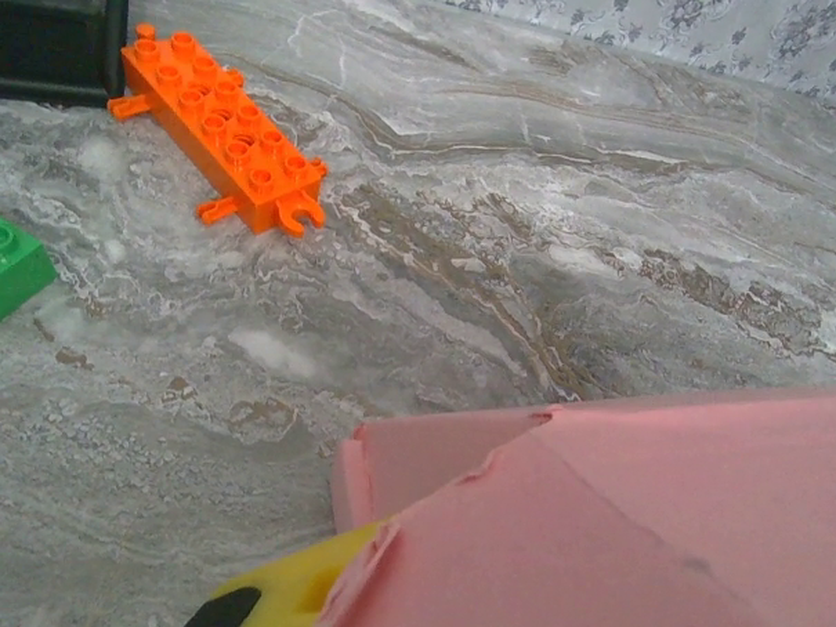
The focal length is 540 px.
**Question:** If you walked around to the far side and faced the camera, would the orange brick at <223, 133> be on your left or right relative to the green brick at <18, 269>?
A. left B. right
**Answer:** A

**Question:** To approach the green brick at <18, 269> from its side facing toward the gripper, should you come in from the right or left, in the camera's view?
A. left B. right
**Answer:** B

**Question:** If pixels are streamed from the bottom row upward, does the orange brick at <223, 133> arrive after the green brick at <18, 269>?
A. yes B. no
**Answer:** A

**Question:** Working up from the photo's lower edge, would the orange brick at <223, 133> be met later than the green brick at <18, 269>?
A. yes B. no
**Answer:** A

